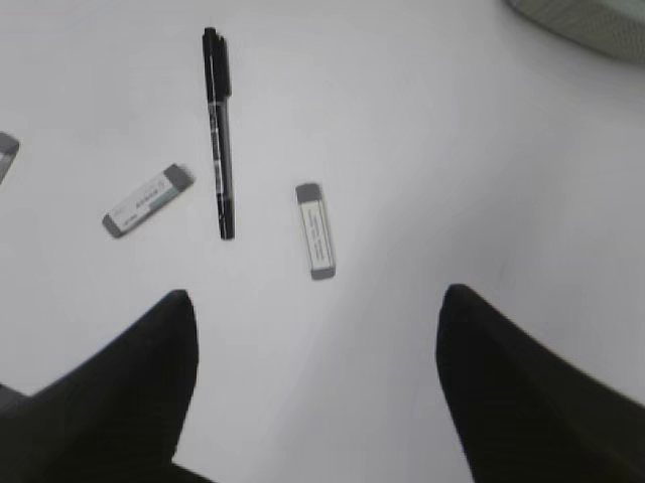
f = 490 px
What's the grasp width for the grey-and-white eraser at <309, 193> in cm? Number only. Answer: 1.6
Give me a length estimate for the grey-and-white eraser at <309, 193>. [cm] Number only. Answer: 6.3
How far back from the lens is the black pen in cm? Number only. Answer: 31.1
